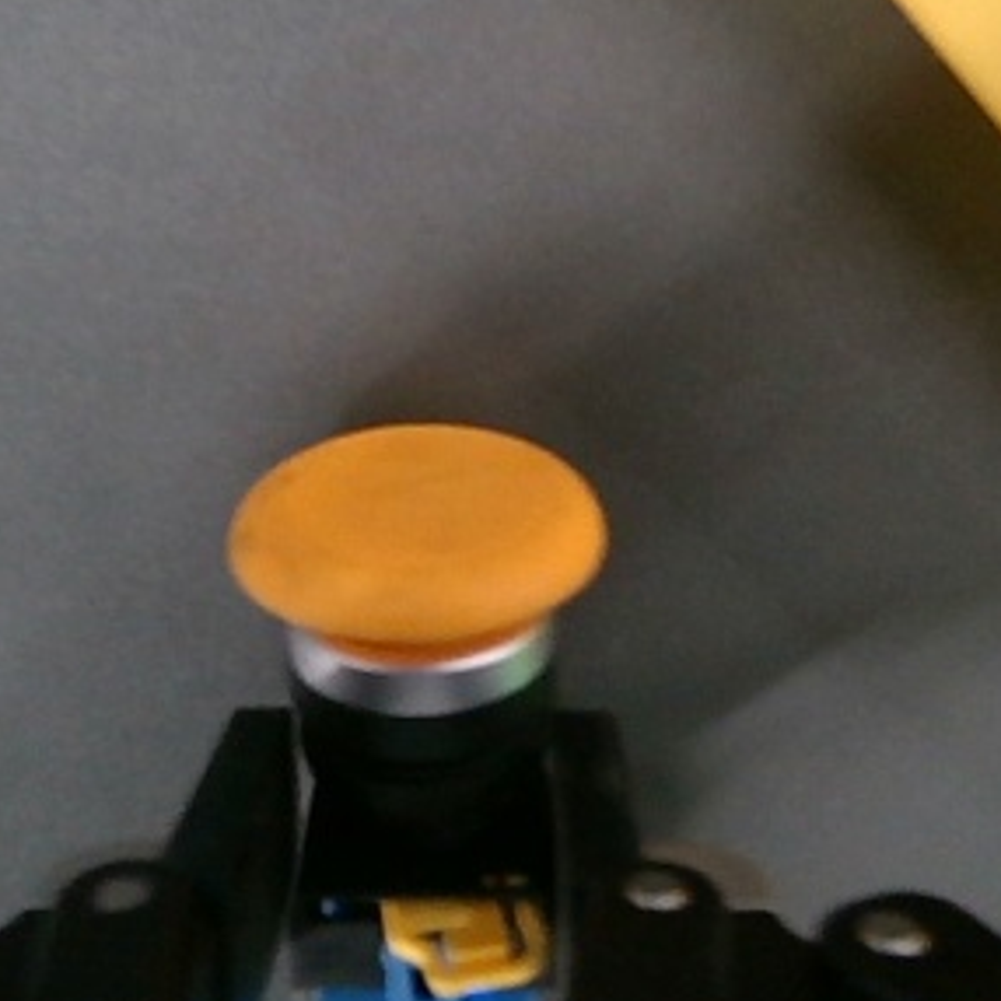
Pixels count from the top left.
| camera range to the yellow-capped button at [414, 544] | 13.4cm |
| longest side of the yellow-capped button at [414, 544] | 3.8cm |
